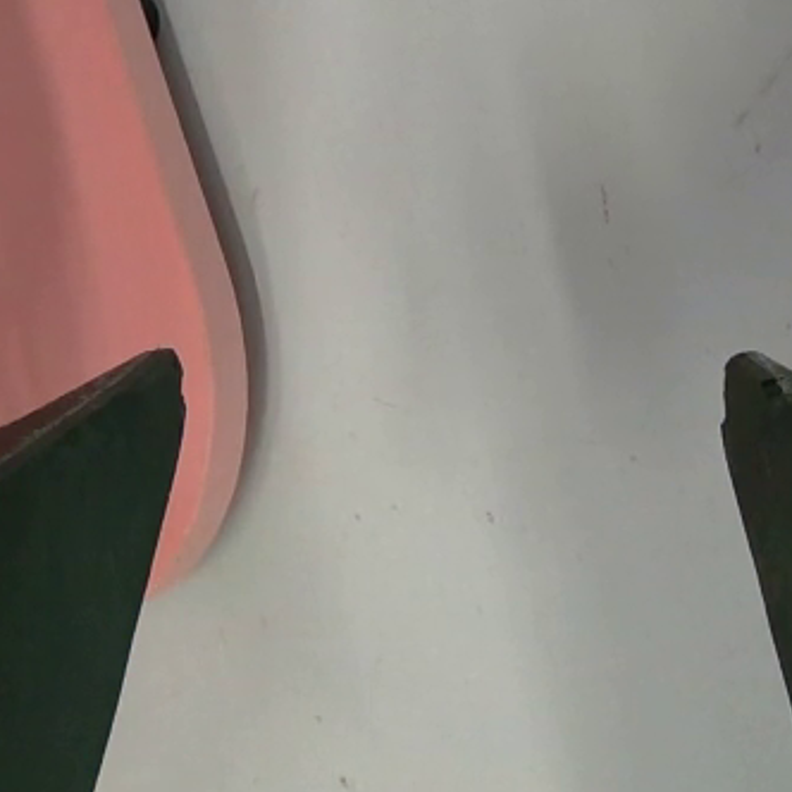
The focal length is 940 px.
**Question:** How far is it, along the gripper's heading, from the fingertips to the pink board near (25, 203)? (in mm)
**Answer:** 133mm

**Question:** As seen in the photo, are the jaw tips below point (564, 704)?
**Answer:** no

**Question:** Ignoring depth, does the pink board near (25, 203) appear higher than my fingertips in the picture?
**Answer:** yes

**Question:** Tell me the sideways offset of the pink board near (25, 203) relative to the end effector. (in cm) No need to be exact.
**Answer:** 15cm left

